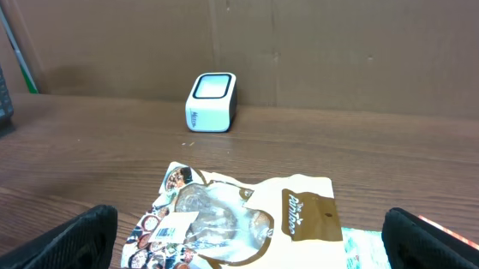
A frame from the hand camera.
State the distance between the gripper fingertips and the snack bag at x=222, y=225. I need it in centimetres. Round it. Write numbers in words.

Twenty-three centimetres

